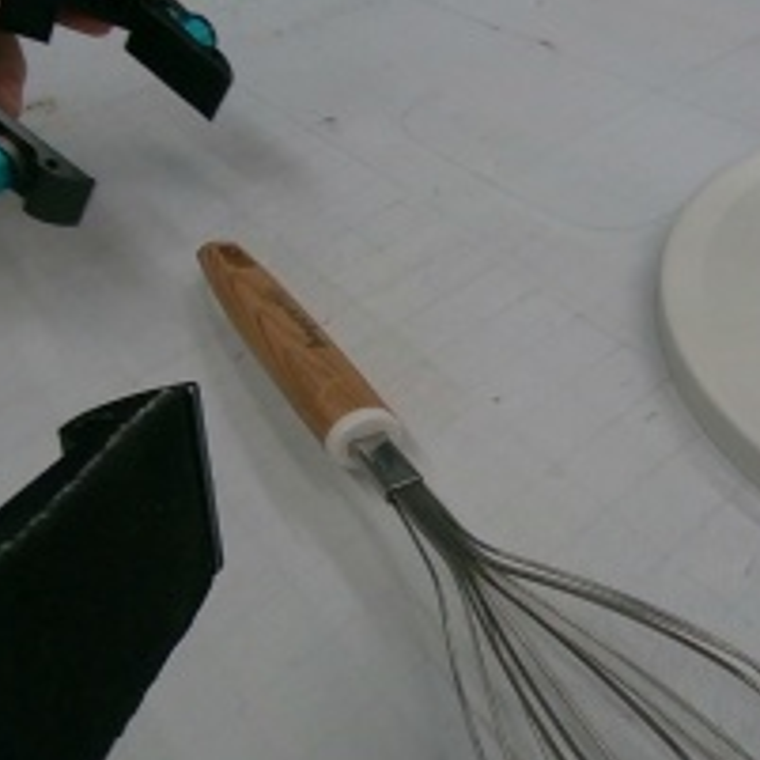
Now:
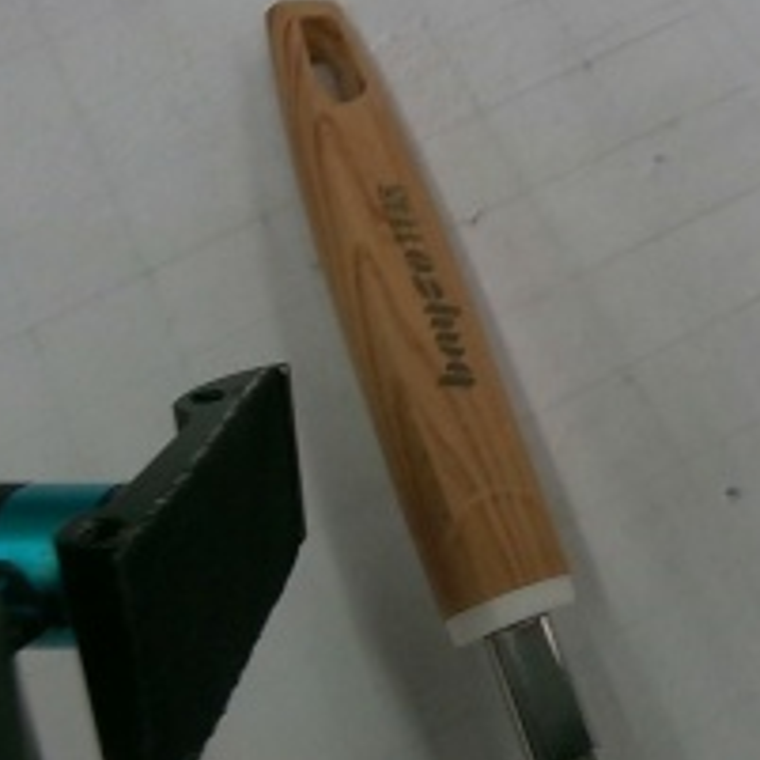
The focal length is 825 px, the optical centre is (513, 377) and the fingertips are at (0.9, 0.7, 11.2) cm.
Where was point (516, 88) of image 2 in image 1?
[342, 266]
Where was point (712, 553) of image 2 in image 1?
[490, 428]
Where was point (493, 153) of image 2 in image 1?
[333, 292]
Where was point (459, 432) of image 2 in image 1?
[320, 359]
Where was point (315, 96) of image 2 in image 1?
[227, 268]
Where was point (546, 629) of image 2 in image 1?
[394, 444]
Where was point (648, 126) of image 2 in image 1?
[416, 265]
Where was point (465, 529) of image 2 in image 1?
[329, 393]
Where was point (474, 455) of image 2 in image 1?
[330, 364]
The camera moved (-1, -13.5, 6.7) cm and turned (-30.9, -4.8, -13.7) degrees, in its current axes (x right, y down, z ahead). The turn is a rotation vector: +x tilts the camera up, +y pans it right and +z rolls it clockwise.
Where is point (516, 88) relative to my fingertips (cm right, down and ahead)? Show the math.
Same point in image 1: (342, 266)
Lens distortion: small
Corrected for the turn = (342, 266) rotated by (30.9, 4.8, 13.7) degrees = (480, -314)
Disparity in y = -314 - 88 = -402 px
Pixels from centre = -314 - 377 = -691 px
Depth = (focal length × move down - pixels from centre × move ahead) / disparity = (825 × (-13.5) - (-691) × 6.7) / (-402) = (-11137.5 - (-4629.7)) / (-402) = -6507.8 / (-402) = 16.2 cm
Right of the camera = (x - centre x) × depth / focal length = (516 - 513) × 16.2 / 825 = 0.1 cm
Down from the camera = (y - centre y) × depth / focal length = (88 - 377) × 16.2 / 825 = -5.7 cm
Offset = (right, down, depth) - fingertips = (0.1, -5.7, 16.2) - (0.9, 0.7, 11.2) = (-0.8, -6.4, 5.0) cm
Between the fingers? no
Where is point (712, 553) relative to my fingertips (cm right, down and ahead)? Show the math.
Same point in image 1: (490, 428)
Lens distortion: small
Corrected for the turn = (490, 428) rotated by (30.9, 4.8, 13.7) degrees = (608, -45)
Disparity in y = -45 - 553 = -598 px
Pixels from centre = -45 - 377 = -422 px
Depth = (focal length × move down - pixels from centre × move ahead) / disparity = (825 × (-13.5) - (-422) × 6.7) / (-598) = (-11137.5 - (-2827.4)) / (-598) = -8310.1 / (-598) = 13.9 cm
Right of the camera = (x - centre x) × depth / focal length = (712 - 513) × 13.9 / 825 = 3.4 cm
Down from the camera = (y - centre y) × depth / focal length = (553 - 377) × 13.9 / 825 = 3.0 cm
Offset = (right, down, depth) - fingertips = (3.4, 3.0, 13.9) - (0.9, 0.7, 11.2) = (2.5, 2.3, 2.7) cm
Between the fingers? no
